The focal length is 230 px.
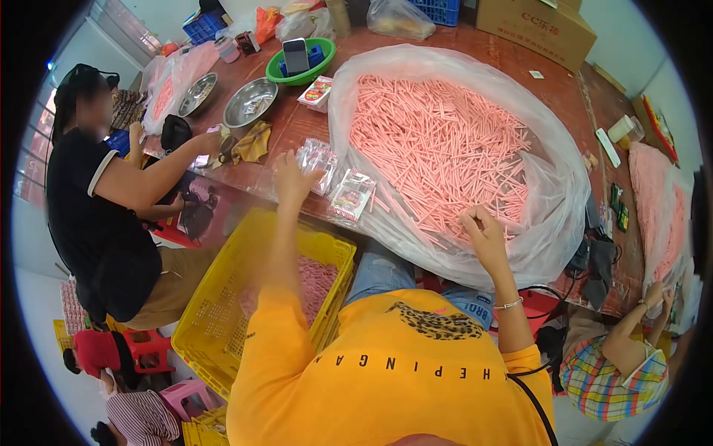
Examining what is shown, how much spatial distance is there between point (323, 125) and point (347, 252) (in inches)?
14.28

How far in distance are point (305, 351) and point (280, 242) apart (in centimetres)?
19.9

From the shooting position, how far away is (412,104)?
0.46m

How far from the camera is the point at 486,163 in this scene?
0.47 metres

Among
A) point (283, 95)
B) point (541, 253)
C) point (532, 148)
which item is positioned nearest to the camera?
point (541, 253)

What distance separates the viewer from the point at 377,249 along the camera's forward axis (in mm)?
656

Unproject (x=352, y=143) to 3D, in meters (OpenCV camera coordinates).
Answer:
(-0.023, -0.186, 0.508)

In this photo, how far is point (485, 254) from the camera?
33.4cm

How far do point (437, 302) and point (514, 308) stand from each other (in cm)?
15.9

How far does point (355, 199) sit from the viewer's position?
0.50 metres

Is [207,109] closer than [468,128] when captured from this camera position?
No

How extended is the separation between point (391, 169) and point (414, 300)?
0.940ft

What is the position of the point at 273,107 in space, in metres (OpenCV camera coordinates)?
(-0.277, -0.365, 0.612)

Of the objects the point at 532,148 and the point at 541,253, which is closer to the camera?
the point at 541,253

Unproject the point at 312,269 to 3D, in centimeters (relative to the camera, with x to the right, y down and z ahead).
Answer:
(-18.4, 16.8, 82.2)

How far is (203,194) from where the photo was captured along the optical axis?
837 millimetres

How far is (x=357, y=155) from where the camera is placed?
0.51m

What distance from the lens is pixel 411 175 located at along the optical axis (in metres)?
0.49

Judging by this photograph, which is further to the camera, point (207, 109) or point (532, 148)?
point (207, 109)

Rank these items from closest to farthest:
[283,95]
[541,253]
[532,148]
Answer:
1. [541,253]
2. [532,148]
3. [283,95]

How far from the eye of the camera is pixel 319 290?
79.0cm

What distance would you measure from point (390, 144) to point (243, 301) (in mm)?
775

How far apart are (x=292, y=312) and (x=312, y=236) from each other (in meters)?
0.36
